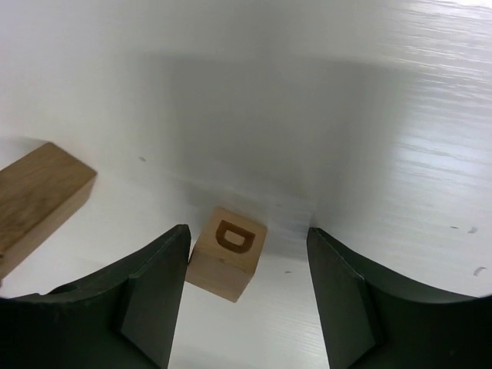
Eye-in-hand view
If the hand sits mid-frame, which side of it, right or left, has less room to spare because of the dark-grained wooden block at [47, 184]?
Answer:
left
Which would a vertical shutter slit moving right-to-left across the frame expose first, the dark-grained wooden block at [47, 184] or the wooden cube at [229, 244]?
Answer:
the wooden cube
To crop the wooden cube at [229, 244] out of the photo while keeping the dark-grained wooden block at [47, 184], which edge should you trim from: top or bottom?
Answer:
bottom
